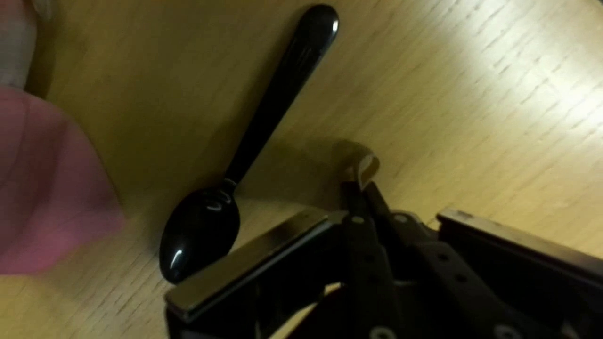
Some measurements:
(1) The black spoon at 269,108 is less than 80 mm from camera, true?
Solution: No.
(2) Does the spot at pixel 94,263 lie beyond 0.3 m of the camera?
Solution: No.
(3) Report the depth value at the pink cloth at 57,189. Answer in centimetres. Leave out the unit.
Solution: 18.0
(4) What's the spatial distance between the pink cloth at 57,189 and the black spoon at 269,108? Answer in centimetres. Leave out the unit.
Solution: 12.0
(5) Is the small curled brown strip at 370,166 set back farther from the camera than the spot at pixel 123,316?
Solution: No.
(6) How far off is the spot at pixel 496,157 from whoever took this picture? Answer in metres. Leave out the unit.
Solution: 0.167
